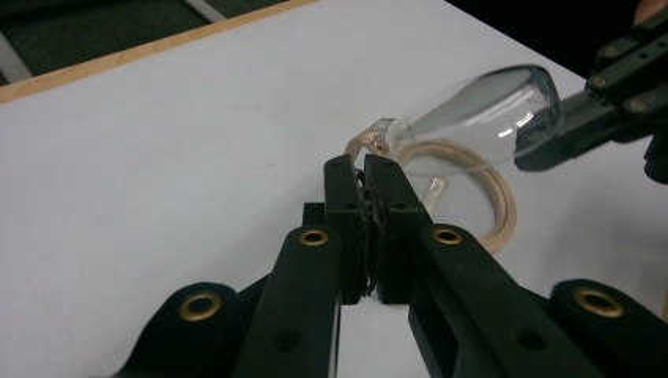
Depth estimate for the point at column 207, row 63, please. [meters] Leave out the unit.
0.36
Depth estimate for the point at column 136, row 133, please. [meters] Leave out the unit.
0.29
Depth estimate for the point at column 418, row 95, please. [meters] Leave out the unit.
0.40
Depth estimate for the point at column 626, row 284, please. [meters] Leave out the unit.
0.30
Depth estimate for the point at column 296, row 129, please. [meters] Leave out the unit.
0.33
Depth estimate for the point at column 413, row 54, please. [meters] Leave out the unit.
0.45
